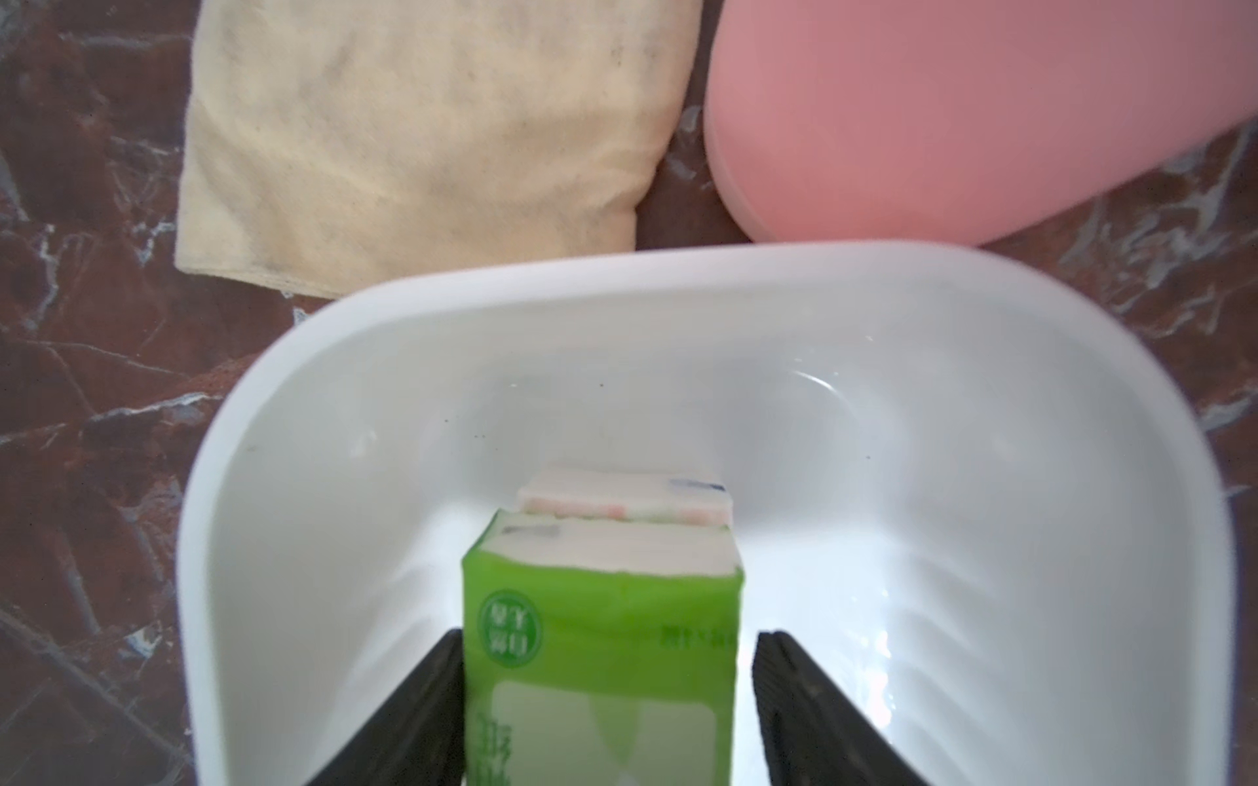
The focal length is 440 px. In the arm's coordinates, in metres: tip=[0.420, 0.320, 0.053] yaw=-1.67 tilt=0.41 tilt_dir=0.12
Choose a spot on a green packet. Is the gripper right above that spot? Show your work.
Green packet: pixel (600, 607)
Going straight down, the gripper lands at: (617, 647)
Offset right in the picture ≈ -0.001 m
Offset up in the picture ≈ 0.022 m
Picture right, in the arm's axes = (cos(yaw), sin(yaw)) = (cos(-1.67), sin(-1.67)) = (-0.099, -0.995)
Picture up, in the arm's axes = (-sin(yaw), cos(yaw)) = (0.995, -0.099)
Move = offset right × picture right + offset up × picture up = -0.001 × (-0.099, -0.995) + 0.022 × (0.995, -0.099) = (0.022, -0.001) m
Goal = tip + move = (0.420, 0.320) + (0.022, -0.001) = (0.442, 0.319) m
Length of the move = √(0.022² + (-0.001)²) = 0.022 m
Lined up (within 0.02 m)? 0.022 ≥ 0.02, so no
